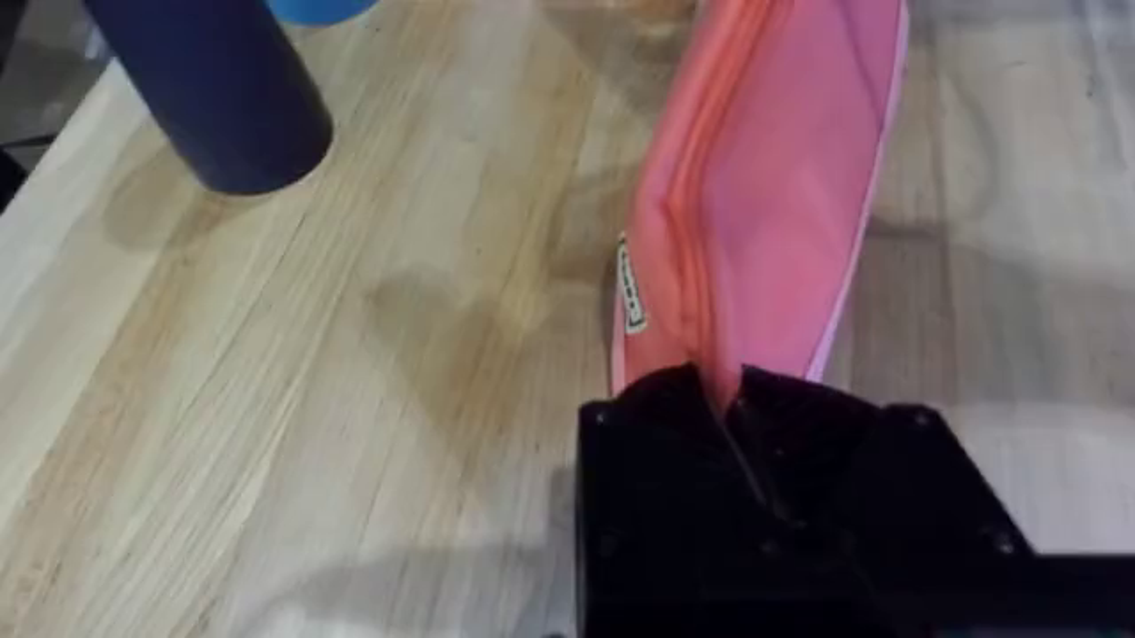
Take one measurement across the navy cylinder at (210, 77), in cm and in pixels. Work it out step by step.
Physical size ~ 6.6 cm
Opposite edges: (153, 113), (283, 33)
Size in pixels = sqrt((283 - 153)**2 + (113 - 33)**2) = 153 px
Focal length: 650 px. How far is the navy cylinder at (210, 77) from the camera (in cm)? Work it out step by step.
Distance from the camera = focal length * physical size / size in pixels = 650 * 6.6 / 153 = 28.0 cm
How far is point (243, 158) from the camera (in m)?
0.303
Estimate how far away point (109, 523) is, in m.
0.251
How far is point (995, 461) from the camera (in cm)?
26.1
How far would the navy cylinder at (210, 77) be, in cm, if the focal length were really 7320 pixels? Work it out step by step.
Distance from the camera = focal length * physical size / size in pixels = 7320 * 6.6 / 153 = 315.8 cm
